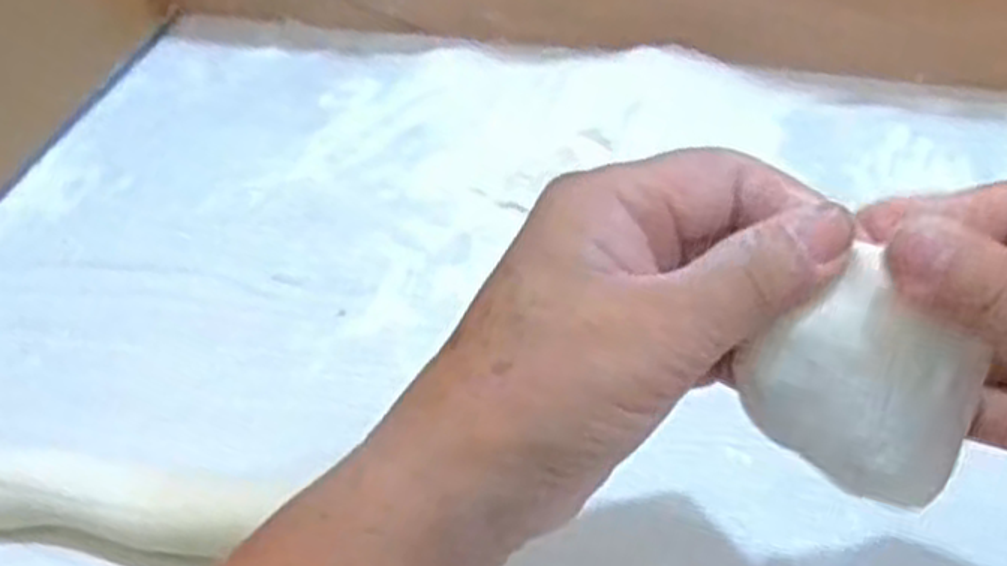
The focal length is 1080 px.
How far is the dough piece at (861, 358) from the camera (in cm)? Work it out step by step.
Edges: (769, 327), (943, 490)
True span ~ 6.3 cm
Apparent span = sqrt((943 - 769)**2 + (490 - 327)**2) = 238 px
Distance from the camera = focal length * true span / apparent span = 1080 * 6.3 / 238 = 28.6 cm
